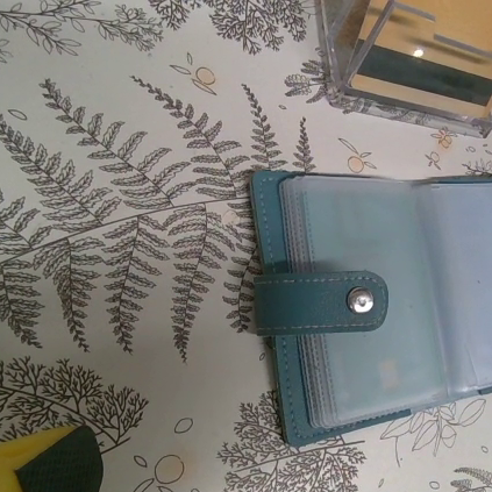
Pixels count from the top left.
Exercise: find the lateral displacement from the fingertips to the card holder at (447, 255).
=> Right: 6.0 centimetres
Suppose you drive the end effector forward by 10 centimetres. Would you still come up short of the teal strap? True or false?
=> False
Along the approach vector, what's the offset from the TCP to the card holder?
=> About 11.9 centimetres
